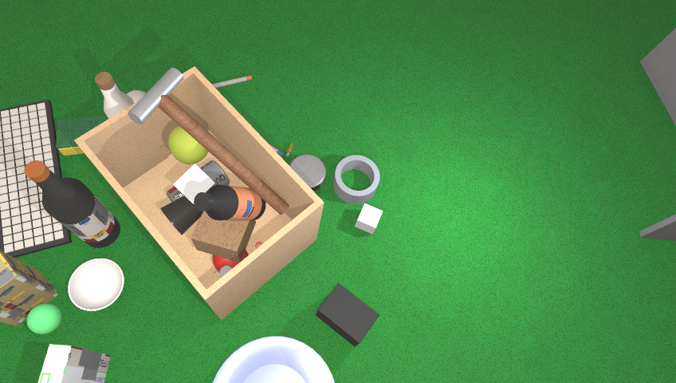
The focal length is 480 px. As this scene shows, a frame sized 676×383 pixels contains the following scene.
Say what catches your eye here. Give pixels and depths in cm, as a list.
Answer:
- block (368, 219): 105.0 cm
- marker (232, 81): 119.2 cm
- box (222, 237): 90.3 cm

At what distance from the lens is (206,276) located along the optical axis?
3.302ft

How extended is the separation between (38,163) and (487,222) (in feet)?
2.96

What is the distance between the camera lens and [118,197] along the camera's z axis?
1057mm

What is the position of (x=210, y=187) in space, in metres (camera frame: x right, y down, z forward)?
(-0.249, -0.009, 0.940)

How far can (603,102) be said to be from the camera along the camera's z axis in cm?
130.0

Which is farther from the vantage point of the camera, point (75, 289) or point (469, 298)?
point (469, 298)

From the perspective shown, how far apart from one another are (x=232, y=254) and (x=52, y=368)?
1.090ft

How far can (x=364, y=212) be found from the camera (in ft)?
3.46

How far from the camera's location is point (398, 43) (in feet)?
4.29

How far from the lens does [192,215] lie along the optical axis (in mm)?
957

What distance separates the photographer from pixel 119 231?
3.357ft

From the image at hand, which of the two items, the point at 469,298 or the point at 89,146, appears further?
the point at 469,298

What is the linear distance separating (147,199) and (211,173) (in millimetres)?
161

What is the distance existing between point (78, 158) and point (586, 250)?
1180 mm

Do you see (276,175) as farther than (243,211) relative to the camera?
Yes

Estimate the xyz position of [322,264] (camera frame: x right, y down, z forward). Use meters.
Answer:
(-0.034, 0.158, 1.045)

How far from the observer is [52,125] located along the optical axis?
1.09m
